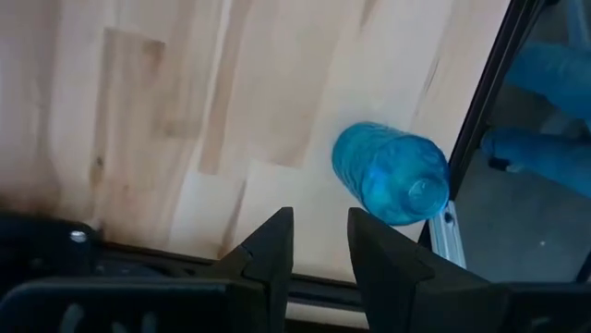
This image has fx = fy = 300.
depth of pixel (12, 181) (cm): 24.1
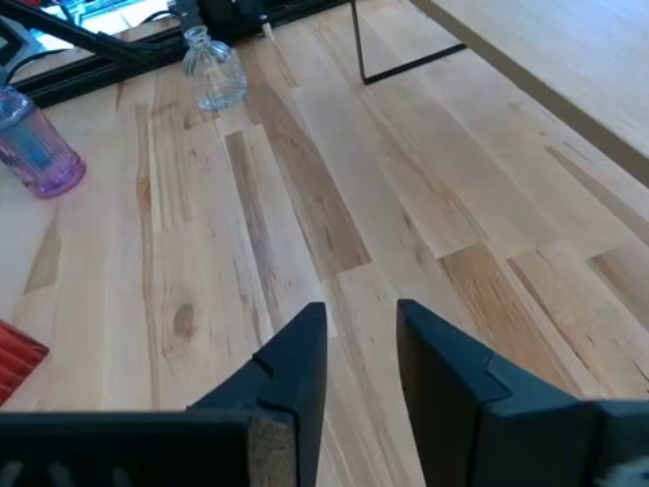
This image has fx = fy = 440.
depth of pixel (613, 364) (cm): 26.1
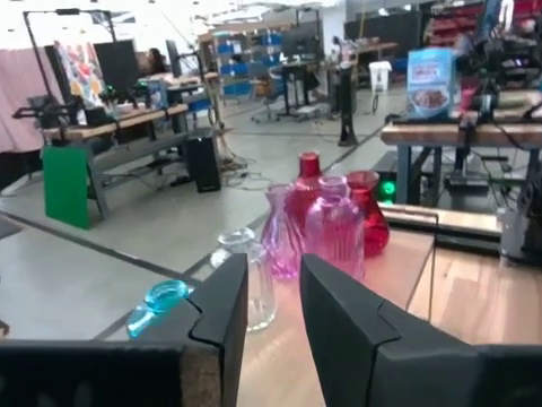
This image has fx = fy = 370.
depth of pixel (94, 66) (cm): 343.9
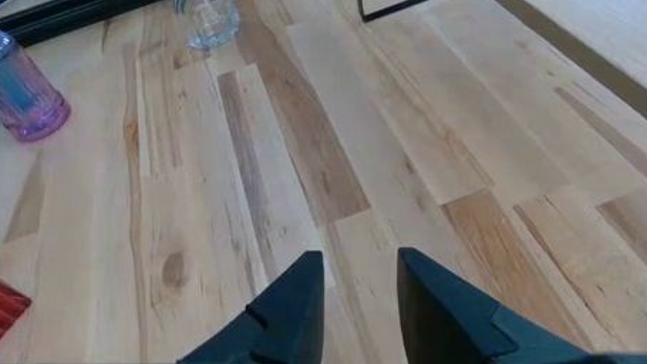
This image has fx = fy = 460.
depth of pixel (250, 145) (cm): 41.0
